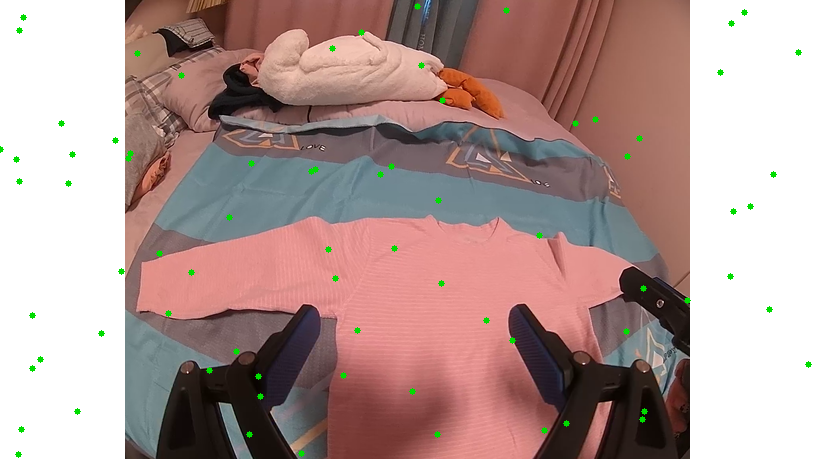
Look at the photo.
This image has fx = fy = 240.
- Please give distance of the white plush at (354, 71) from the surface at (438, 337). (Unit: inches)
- 22.5 inches
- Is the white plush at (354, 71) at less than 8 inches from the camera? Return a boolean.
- false
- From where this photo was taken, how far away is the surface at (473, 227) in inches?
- 15.7 inches
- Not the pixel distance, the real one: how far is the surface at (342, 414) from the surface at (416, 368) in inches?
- 3.7 inches
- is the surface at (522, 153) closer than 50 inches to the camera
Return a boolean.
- true
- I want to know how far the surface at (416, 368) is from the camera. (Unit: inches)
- 9.0 inches
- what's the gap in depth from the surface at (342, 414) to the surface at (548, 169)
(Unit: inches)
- 17.3 inches
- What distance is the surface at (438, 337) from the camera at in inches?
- 10.1 inches
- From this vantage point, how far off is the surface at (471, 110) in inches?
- 28.2 inches
